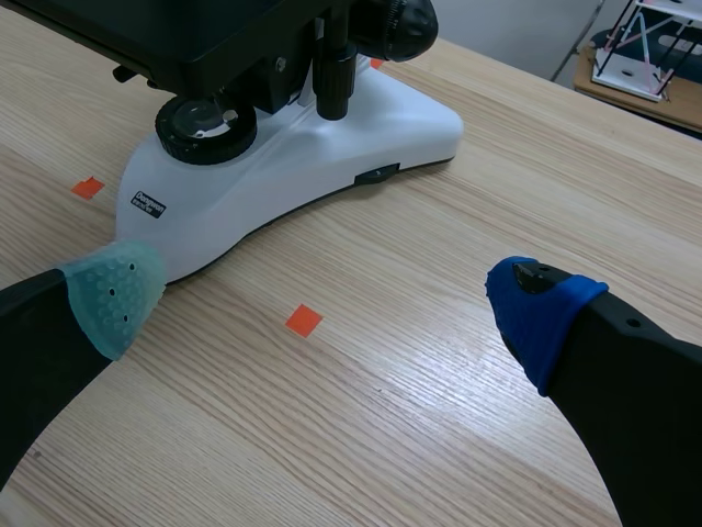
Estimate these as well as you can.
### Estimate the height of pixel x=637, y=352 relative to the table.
around 21.4 cm

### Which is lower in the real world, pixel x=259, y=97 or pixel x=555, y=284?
pixel x=259, y=97

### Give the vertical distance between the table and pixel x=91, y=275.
around 19.5 cm

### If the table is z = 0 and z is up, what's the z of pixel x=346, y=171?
around 3.0 cm

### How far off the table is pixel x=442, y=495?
around 0.0 cm

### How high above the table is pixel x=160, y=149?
around 7.2 cm

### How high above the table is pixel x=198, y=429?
around 0.0 cm

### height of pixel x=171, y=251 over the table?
around 4.1 cm

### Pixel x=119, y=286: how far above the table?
around 18.8 cm

